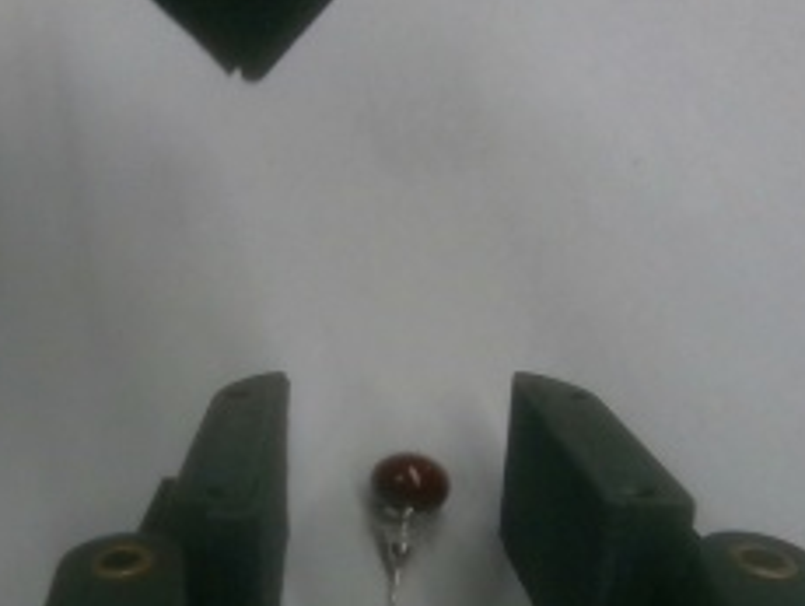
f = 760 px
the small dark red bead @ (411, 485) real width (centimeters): 1
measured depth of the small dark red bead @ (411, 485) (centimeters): 11
